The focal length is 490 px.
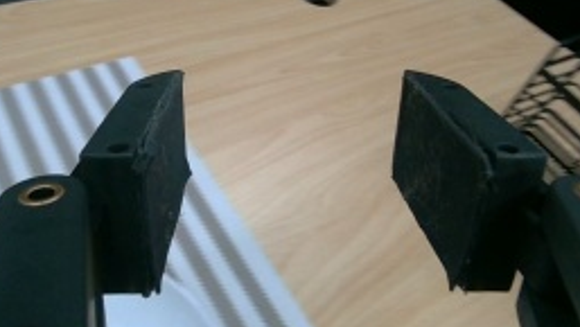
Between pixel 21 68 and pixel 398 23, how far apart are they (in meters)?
0.403

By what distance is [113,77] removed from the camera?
1.361 feet

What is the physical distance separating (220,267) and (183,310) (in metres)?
0.044

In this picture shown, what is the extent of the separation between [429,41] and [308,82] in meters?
0.181

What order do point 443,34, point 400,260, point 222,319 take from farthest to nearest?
point 443,34 → point 400,260 → point 222,319

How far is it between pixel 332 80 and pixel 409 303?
224 millimetres

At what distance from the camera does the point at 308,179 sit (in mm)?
395

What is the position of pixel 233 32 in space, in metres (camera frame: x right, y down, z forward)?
(-0.058, -0.135, 0.493)

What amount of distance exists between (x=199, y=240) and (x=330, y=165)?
129 millimetres

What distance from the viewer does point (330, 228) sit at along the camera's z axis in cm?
37.1

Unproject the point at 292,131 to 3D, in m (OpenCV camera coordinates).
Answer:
(0.001, -0.028, 0.424)

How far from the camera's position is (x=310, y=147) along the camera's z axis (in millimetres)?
418

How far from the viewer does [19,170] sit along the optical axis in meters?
0.340

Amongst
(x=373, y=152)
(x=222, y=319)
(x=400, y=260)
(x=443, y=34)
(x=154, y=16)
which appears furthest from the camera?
(x=443, y=34)

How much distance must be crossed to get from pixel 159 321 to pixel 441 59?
1.336 feet

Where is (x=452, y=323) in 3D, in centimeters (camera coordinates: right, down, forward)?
(11.0, 10.9, 34.8)

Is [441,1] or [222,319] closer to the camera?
[222,319]

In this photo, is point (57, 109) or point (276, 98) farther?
point (276, 98)

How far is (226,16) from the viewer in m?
0.507

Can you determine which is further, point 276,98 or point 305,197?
point 276,98

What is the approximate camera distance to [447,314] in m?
0.351

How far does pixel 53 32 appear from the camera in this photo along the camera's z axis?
434 mm

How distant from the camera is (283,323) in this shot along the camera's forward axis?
1.045 ft
